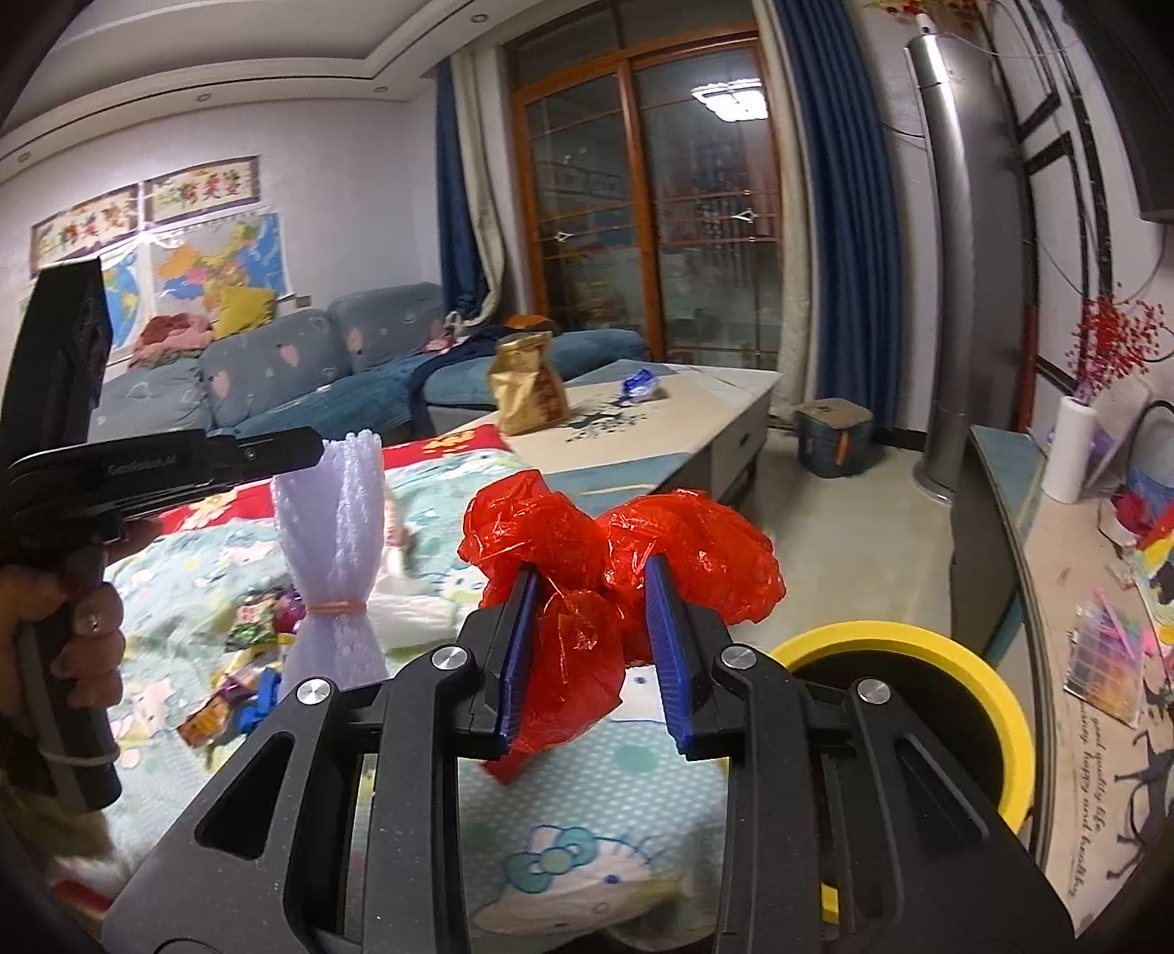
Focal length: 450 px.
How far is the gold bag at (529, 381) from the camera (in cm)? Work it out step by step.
Actual size ≈ 18.9 cm
Opposite edges: (491, 391), (559, 375)
Size in pixels = √((559 − 491)² + (391 − 375)²) = 70 px
Distance = focal length × actual size / size in pixels = 450 × 18.9 / 70 = 121.5 cm
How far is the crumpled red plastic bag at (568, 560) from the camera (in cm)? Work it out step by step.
Actual size ≈ 6.9 cm
Opposite edges: (513, 474), (635, 665)
Size in pixels = √((635 − 513)² + (665 − 474)²) = 227 px
Distance = focal length × actual size / size in pixels = 450 × 6.9 / 227 = 13.7 cm
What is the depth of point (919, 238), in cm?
134.8
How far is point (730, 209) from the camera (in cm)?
204.0
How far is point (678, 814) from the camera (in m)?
0.184
